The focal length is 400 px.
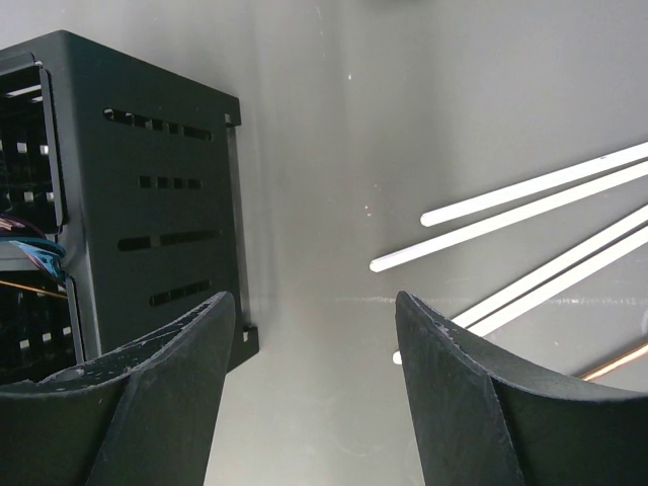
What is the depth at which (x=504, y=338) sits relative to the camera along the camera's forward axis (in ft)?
0.768

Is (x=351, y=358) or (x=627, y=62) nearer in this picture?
(x=627, y=62)

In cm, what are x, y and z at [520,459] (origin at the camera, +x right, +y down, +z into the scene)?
(3.0, 3.3, 6.0)

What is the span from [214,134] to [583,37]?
21.7 centimetres

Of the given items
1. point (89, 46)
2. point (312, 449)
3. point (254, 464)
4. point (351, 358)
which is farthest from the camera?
point (254, 464)

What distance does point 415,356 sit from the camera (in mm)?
118

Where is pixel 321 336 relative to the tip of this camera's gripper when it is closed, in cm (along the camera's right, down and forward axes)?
(0.2, 4.4, 13.2)

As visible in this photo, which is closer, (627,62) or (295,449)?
(627,62)

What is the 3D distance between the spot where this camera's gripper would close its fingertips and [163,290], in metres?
0.106

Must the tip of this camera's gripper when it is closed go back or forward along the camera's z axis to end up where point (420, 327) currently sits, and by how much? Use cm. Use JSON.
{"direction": "back", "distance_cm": 3.6}

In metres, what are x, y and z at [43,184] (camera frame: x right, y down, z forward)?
(-0.174, -0.038, 0.243)

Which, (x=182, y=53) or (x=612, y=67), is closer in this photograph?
(x=612, y=67)

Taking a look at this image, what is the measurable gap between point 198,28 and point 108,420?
304 mm

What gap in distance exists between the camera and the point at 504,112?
0.725ft

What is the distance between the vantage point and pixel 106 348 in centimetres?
18.1

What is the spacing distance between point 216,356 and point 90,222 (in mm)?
101

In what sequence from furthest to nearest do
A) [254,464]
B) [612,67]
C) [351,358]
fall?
1. [254,464]
2. [351,358]
3. [612,67]

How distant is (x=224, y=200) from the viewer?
268 millimetres

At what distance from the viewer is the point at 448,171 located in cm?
23.6

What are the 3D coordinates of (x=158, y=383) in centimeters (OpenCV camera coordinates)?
(-3.3, 2.7, 7.8)

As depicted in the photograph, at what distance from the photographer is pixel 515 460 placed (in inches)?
2.42

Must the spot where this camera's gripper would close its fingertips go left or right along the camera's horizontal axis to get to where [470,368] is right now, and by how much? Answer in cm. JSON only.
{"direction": "right", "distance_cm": 3.3}

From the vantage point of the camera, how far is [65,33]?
16.9 centimetres

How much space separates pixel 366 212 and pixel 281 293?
0.283 ft

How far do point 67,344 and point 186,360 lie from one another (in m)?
0.207

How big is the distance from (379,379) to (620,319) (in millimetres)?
144

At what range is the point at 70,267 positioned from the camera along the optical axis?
0.178 metres
